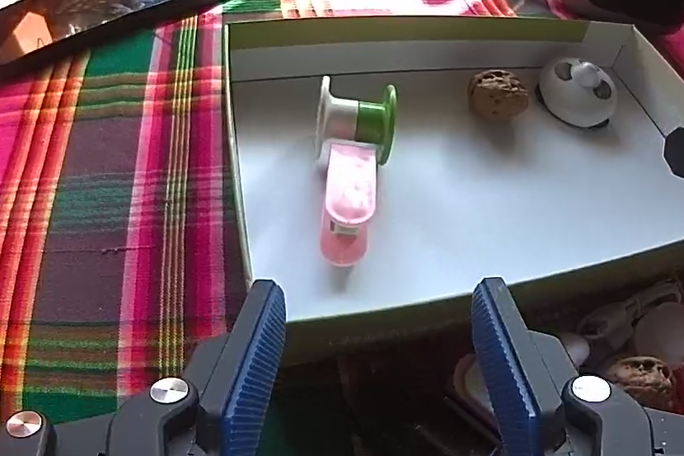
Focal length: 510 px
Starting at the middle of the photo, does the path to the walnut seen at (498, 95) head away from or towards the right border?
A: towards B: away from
A
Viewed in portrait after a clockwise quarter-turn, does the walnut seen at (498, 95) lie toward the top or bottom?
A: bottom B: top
A
